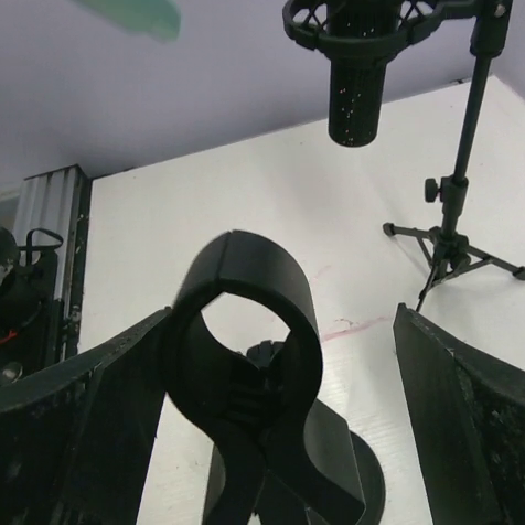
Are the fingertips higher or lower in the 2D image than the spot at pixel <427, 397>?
Higher
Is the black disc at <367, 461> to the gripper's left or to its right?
Right
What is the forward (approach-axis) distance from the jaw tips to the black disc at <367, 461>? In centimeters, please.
3.3 centimeters
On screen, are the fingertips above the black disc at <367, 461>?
Yes
